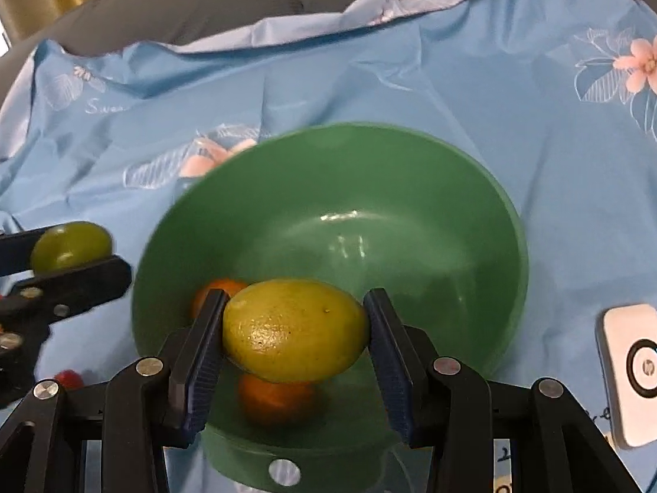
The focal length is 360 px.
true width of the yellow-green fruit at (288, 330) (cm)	4
